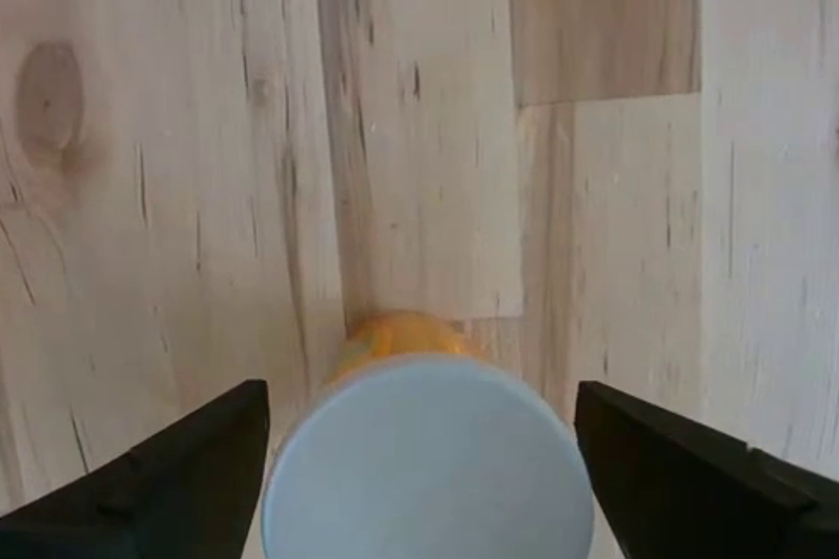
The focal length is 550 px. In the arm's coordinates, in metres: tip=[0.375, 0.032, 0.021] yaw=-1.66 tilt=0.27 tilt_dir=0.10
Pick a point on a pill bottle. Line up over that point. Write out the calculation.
Pill bottle: pixel (418, 468)
Where the gripper would land: (431, 400)
Offset right in the image ≈ -0.003 m
Offset up in the image ≈ 0.002 m
Image right, in the arm's axes = (cos(yaw), sin(yaw)) = (cos(-1.66), sin(-1.66)) = (-0.089, -0.996)
Image up, in the arm's axes = (-sin(yaw), cos(yaw)) = (0.996, -0.089)
Move = offset right × image right + offset up × image up = -0.003 × (-0.089, -0.996) + 0.002 × (0.996, -0.089) = (0.002, 0.003) m
Target = tip + move = (0.375, 0.032) + (0.002, 0.003) = (0.377, 0.035) m
Distance to move = √(0.002² + 0.003²) = 0.004 m
Lined up before moving (within 0.02 m)? 0.004 < 0.02, so yes
